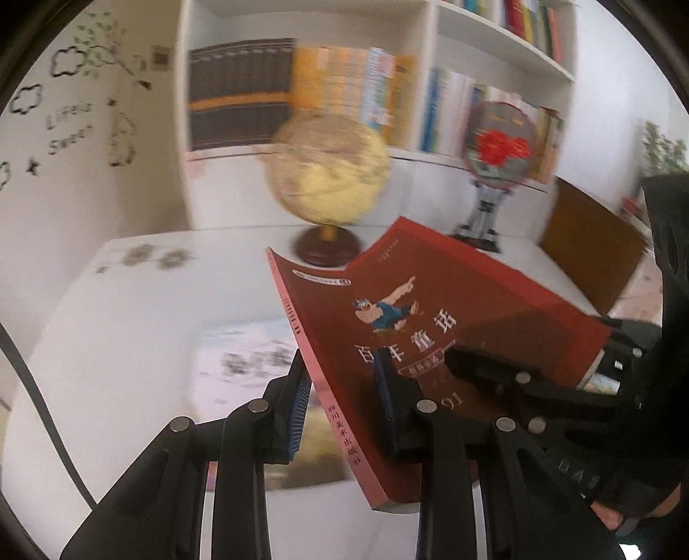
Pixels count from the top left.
Who's farther from the camera here, the spot at pixel column 404, row 193 or the spot at pixel column 414, row 86?
(a) the spot at pixel column 414, row 86
(b) the spot at pixel column 404, row 193
Answer:
b
Distance of the spot at pixel column 383, row 221 relative to the spot at pixel column 519, row 234?
(a) 465 mm
(b) 260 mm
(c) 833 mm
Answer:
a
In three-dimensional space, how far apart are the spot at pixel column 378, row 138 and the spot at pixel column 414, row 86?
(a) 230 mm
(b) 156 mm
Answer:
a
The spot at pixel column 328, row 229 closer than 300 mm to the lens?
(a) No
(b) Yes
Answer:
a
hey which is further back, the spot at pixel column 519, row 234 or the spot at pixel column 254, row 390
(a) the spot at pixel column 519, row 234
(b) the spot at pixel column 254, row 390
Answer:
a
Report the depth value at the spot at pixel column 383, row 221.
(a) 617 mm
(b) 865 mm
Answer:
a
Length of the straight line joining the spot at pixel column 404, row 193 and the spot at pixel column 254, row 390?
(a) 198 mm
(b) 318 mm
(c) 123 mm
(d) 510 mm
Answer:
d
please estimate depth for the spot at pixel column 378, row 138
(a) 358 mm
(b) 137 mm
(c) 85 mm
(d) 222 mm
Answer:
a
